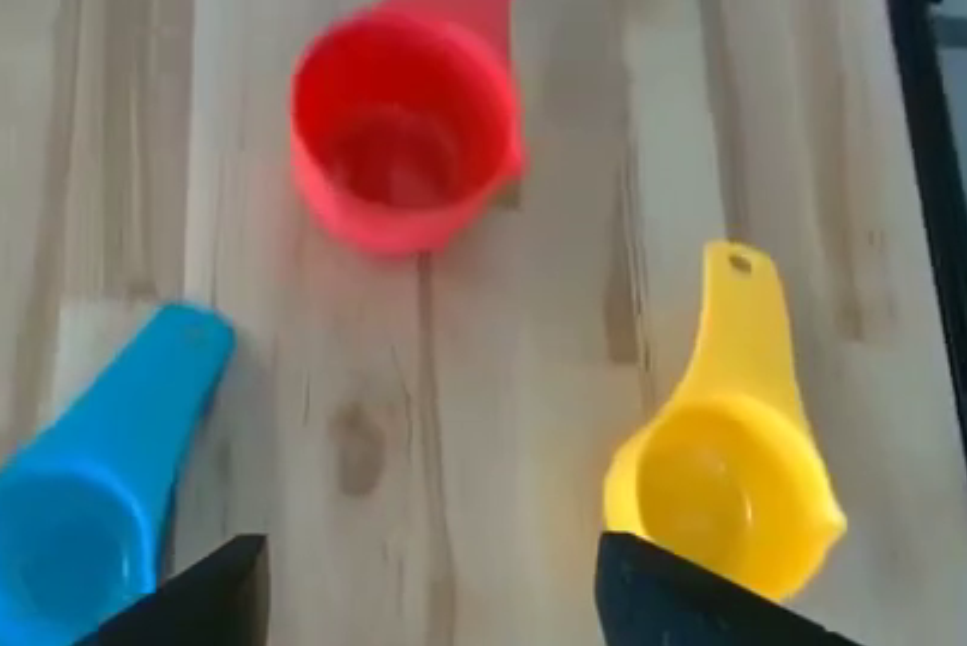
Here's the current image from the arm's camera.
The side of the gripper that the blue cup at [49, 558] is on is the left.
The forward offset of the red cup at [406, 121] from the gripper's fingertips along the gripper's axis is 24 cm.
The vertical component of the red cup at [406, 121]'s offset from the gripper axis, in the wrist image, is 7 cm up.
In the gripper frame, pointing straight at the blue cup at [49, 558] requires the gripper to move down.
